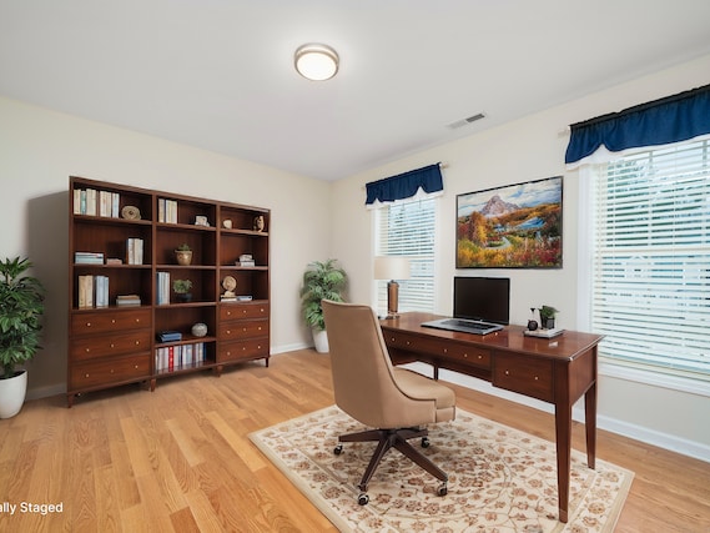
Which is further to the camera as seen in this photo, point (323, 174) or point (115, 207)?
point (323, 174)

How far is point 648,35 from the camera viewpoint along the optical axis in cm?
195

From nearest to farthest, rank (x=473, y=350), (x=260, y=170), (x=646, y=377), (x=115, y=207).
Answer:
1. (x=473, y=350)
2. (x=646, y=377)
3. (x=115, y=207)
4. (x=260, y=170)

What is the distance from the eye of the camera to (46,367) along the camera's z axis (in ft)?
9.19

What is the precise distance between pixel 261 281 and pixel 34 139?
2493 millimetres

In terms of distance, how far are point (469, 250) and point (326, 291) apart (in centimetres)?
212

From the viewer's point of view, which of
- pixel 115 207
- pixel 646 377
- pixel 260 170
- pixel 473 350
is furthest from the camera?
pixel 260 170

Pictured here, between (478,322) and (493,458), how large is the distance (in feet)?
2.95

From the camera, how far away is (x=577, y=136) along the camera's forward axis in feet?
8.47

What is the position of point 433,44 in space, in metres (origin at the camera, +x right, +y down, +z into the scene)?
(0.50, -1.43, 2.01)

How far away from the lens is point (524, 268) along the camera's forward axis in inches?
114

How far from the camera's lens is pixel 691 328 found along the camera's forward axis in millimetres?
2165

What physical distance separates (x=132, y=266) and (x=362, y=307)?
252 cm

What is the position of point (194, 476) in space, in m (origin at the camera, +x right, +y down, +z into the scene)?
(-0.93, 1.21, 1.77)

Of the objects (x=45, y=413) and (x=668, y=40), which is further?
(x=45, y=413)

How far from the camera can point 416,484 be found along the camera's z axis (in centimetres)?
175

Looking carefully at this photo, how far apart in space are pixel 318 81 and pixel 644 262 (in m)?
2.79

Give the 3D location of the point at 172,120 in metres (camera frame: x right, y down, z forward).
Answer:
(-1.80, -1.44, 3.01)

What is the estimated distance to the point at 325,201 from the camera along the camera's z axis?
16.6 feet

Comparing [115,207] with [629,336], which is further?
[115,207]

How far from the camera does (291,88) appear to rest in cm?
244

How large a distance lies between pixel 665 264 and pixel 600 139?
1.04 metres

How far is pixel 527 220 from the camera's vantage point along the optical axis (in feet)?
9.48
